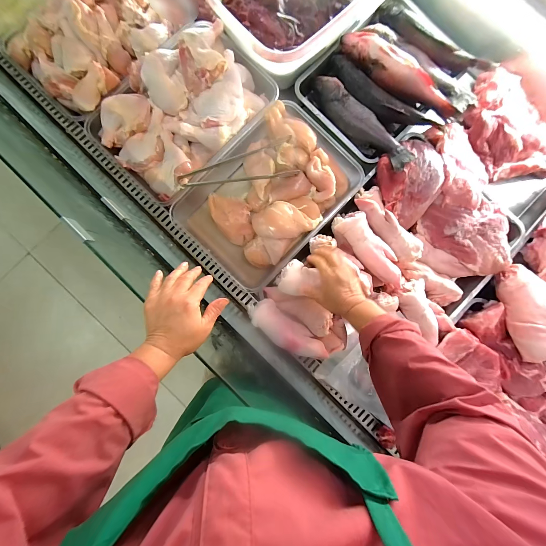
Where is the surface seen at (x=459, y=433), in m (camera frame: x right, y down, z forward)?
(0.183, 0.158, 0.234)

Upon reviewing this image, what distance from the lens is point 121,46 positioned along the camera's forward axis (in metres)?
0.593

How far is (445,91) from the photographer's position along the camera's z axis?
0.597 m

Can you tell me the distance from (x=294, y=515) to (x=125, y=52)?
92.4 cm

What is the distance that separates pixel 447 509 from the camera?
16.2 cm

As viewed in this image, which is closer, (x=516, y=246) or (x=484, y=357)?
(x=484, y=357)

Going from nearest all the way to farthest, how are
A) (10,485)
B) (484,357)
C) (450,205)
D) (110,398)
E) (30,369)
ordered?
(10,485) → (110,398) → (484,357) → (450,205) → (30,369)

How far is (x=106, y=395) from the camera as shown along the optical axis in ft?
0.822

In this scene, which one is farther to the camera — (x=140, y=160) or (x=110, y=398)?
(x=140, y=160)

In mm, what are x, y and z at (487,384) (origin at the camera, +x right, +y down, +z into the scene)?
(466, 242, 517)

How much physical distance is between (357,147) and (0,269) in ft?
5.931

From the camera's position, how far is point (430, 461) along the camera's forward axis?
0.729ft

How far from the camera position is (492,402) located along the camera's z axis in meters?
0.265

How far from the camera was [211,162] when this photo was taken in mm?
574

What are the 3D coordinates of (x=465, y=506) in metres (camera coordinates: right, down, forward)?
(0.129, 0.157, 0.160)

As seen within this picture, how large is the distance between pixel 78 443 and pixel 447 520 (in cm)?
30.3

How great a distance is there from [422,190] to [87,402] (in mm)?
723

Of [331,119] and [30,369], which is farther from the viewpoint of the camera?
[30,369]

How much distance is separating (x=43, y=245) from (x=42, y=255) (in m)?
0.054

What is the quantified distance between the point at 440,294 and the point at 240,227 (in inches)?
20.40

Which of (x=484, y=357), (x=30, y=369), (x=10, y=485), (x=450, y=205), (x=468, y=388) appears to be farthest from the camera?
(x=30, y=369)

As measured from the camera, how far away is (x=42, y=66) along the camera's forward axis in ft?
1.841

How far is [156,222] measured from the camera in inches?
22.56
